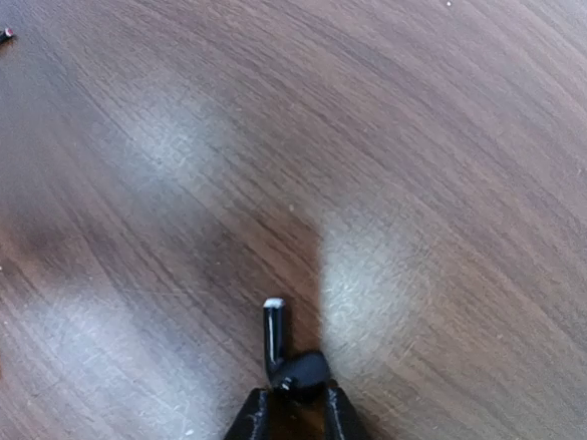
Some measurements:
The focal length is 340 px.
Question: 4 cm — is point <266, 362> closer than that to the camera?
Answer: no

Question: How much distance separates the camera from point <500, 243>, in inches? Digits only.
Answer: 4.0

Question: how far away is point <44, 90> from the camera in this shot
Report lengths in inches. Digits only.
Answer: 4.7

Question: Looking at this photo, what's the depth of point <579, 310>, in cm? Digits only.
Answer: 9.6

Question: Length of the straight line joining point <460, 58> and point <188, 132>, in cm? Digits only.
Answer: 11.0

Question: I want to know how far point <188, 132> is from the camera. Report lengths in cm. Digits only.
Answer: 11.2

